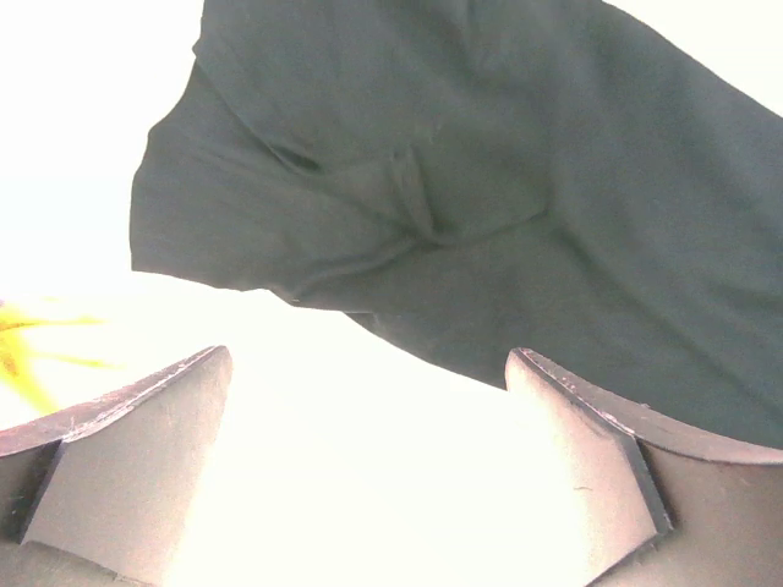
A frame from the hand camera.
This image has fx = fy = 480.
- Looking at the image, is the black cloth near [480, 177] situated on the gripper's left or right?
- right
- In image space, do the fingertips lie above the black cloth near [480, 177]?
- no
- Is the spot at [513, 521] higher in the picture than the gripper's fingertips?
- no
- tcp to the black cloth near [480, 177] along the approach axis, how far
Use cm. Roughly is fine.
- around 16 cm
